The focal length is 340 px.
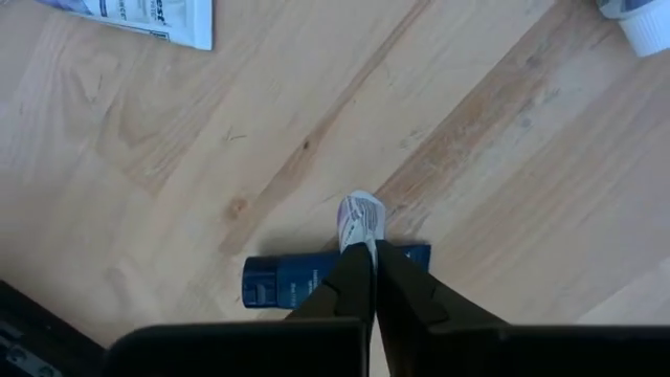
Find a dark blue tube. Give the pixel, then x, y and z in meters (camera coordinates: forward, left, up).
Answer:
(288, 282), at (0.183, 0.027, -0.049)

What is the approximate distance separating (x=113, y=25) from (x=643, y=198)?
28.2 centimetres

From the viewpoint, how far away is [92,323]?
241 mm

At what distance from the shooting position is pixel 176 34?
16.3 centimetres

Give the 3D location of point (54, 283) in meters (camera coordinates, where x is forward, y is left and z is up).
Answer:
(0.233, 0.197, -0.063)

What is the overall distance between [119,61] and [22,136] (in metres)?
0.083

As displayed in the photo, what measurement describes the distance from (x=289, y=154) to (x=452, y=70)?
92mm

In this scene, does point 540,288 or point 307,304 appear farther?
point 540,288

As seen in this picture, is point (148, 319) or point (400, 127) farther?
point (148, 319)

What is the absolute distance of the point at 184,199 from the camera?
0.658 ft

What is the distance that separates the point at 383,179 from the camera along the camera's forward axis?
0.601 feet

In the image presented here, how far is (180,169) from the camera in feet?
0.637

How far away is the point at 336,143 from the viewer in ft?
0.589

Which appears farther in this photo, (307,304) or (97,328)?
(97,328)

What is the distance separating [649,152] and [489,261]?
9.3 cm

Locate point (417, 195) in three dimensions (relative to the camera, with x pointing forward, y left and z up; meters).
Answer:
(0.184, -0.043, -0.002)

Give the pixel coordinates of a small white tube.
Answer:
(360,218)

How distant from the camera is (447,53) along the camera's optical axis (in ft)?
0.523

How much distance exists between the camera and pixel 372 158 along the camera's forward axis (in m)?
0.180
